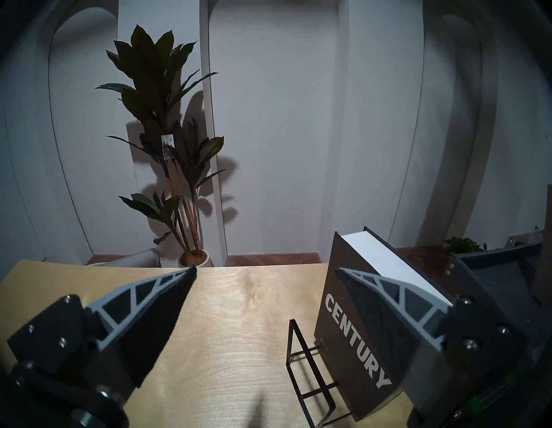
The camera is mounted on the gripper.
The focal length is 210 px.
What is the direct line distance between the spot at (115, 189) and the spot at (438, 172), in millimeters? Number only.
2569
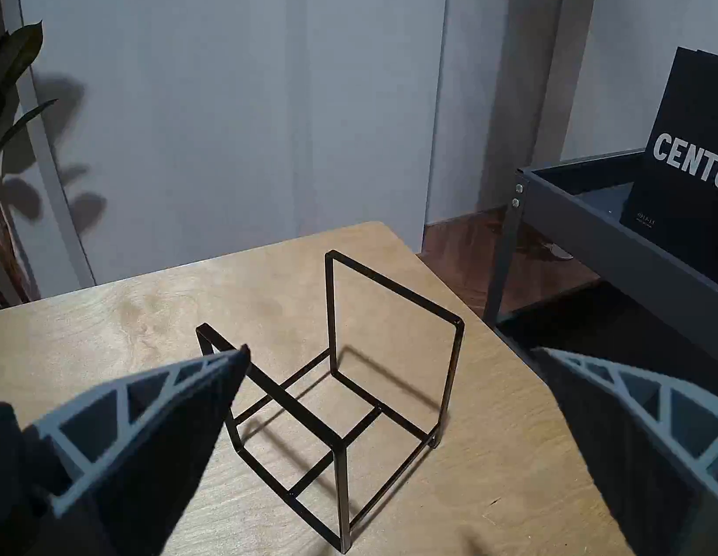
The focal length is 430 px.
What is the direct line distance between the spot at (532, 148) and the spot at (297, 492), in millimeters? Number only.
2197
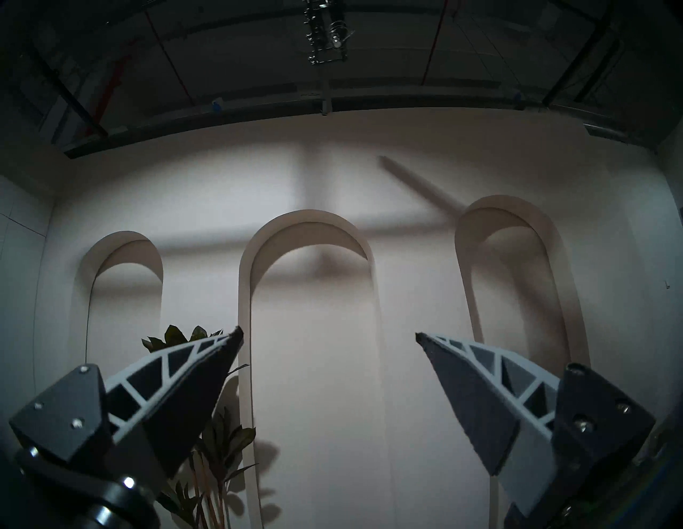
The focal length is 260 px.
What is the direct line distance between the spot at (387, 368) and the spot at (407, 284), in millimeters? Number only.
473
